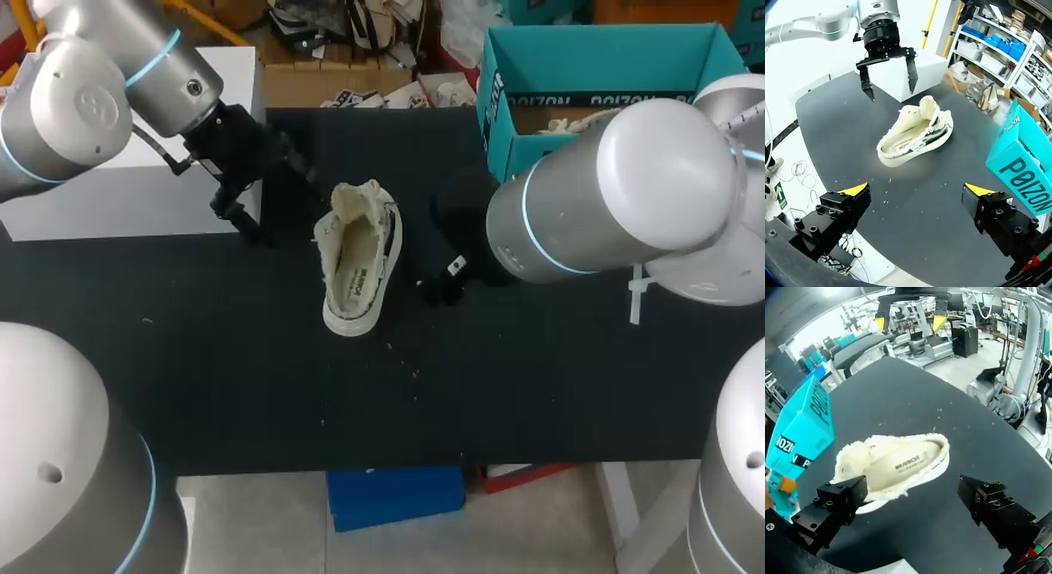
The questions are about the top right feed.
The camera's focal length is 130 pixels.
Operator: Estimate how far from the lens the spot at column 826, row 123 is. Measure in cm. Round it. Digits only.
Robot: 37
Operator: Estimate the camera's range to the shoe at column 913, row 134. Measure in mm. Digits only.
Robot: 363
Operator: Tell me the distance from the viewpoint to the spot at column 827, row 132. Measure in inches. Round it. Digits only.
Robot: 14
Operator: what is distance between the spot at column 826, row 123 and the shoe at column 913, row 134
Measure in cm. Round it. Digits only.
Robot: 30
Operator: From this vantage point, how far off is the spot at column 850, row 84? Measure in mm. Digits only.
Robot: 501
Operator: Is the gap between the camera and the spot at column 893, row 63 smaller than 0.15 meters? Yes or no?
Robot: No.
